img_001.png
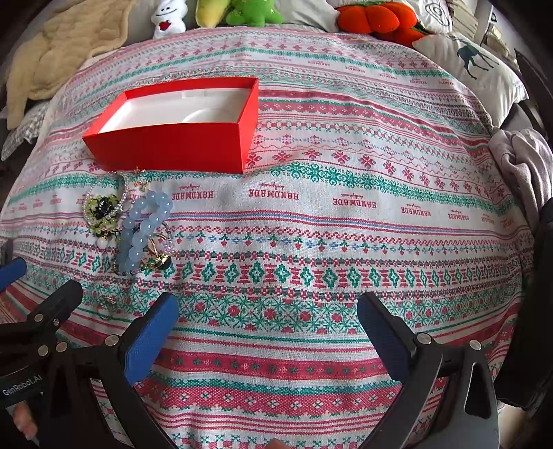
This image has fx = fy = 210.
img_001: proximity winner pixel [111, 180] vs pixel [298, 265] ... Pixel [298, 265].
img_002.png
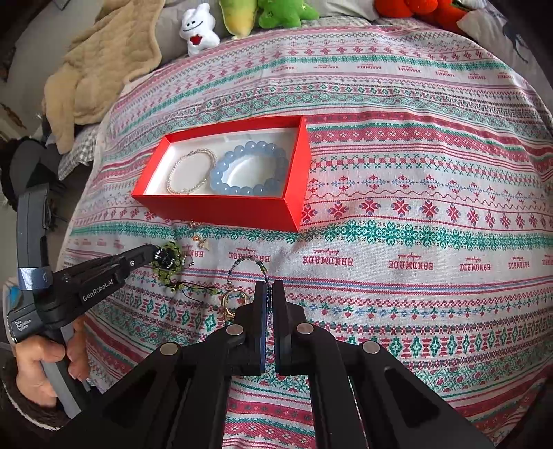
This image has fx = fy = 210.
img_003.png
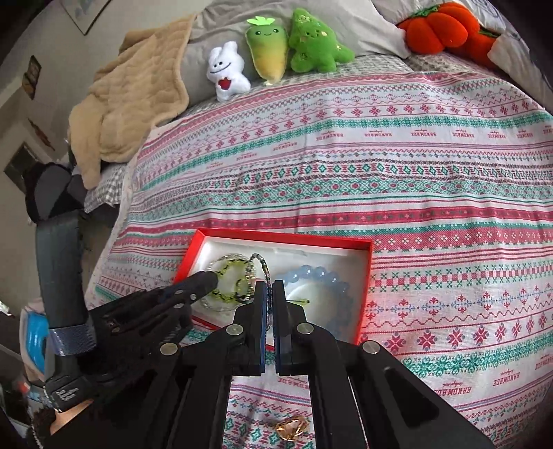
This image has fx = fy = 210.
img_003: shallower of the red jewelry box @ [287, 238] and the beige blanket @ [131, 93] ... The red jewelry box.
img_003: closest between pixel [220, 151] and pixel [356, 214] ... Pixel [356, 214].
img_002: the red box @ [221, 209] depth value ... 0.179 m.
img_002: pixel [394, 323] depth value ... 0.136 m.
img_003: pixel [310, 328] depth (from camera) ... 0.079 m.
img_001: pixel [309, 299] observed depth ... 0.137 m.
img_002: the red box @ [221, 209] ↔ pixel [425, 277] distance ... 0.182 m.
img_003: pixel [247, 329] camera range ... 0.083 m.
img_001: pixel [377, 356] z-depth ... 0.117 m.
